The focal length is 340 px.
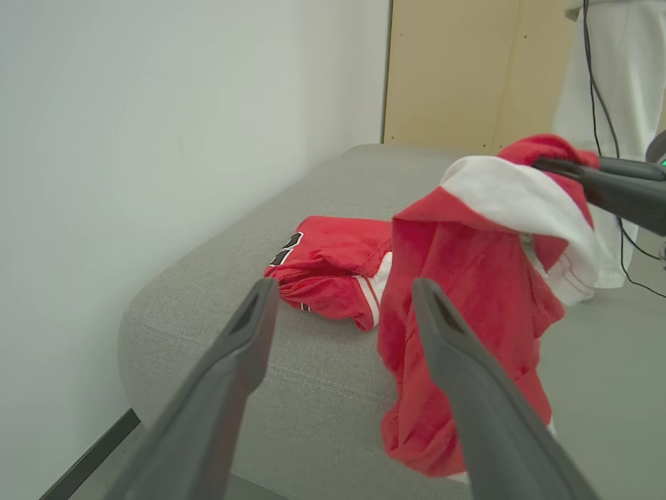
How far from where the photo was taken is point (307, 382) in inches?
14.26

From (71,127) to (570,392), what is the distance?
1.06 metres

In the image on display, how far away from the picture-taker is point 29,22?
37.2 centimetres

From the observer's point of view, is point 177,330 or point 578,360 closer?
point 177,330

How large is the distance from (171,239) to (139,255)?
0.07 m

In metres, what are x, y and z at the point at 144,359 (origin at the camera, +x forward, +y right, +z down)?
(0.437, -0.235, 0.137)

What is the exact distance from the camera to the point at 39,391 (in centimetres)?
48.4

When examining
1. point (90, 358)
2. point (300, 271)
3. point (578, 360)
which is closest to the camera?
point (300, 271)

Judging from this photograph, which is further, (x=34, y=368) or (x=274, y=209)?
(x=274, y=209)

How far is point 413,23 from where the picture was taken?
1392mm

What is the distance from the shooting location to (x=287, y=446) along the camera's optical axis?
14.93 inches

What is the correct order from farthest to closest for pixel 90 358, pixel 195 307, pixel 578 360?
pixel 578 360
pixel 90 358
pixel 195 307

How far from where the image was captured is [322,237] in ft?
1.39

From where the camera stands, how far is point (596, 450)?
2.040ft

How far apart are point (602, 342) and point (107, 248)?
1.16 metres

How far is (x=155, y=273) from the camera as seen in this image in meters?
0.63

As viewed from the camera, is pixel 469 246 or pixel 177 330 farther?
pixel 177 330

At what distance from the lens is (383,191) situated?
0.78 m

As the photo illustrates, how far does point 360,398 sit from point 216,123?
0.58 meters

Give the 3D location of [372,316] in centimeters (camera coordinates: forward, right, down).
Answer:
(35.9, 4.2, 7.0)

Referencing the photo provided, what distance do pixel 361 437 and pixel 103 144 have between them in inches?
20.32

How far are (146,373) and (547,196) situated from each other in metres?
0.48

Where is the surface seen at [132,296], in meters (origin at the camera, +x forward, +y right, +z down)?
(0.596, -0.343, 0.080)
